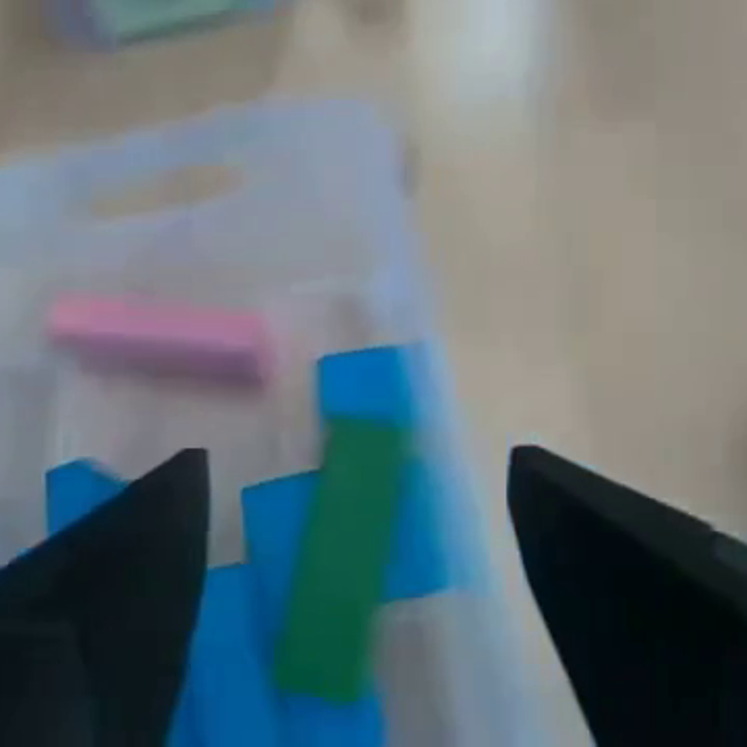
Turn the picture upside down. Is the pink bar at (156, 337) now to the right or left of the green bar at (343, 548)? Right.
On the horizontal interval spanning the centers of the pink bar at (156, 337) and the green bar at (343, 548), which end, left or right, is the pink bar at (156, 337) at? Left.
